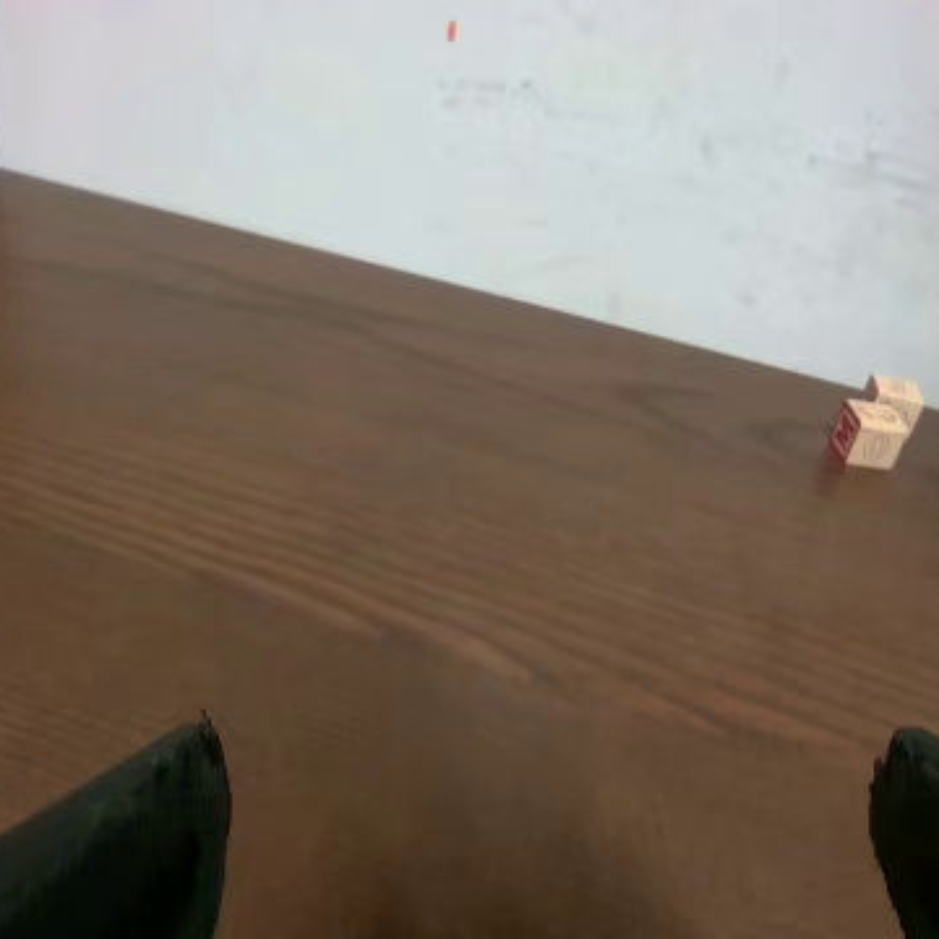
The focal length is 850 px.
### How wide does the hand have to open to take the white block at column 869, row 431? A rough figure will do.
approximately 38 mm

### At what distance from the camera does the white block at column 869, row 431 appear? A rough figure will do.
approximately 495 mm

